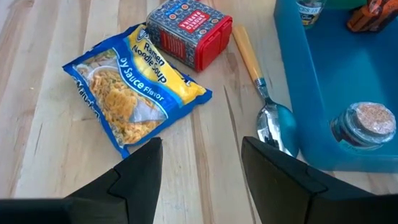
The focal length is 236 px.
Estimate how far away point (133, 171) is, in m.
0.072
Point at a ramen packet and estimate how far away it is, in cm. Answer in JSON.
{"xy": [132, 86], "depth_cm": 24.0}
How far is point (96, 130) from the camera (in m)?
0.255
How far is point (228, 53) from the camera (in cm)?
30.3
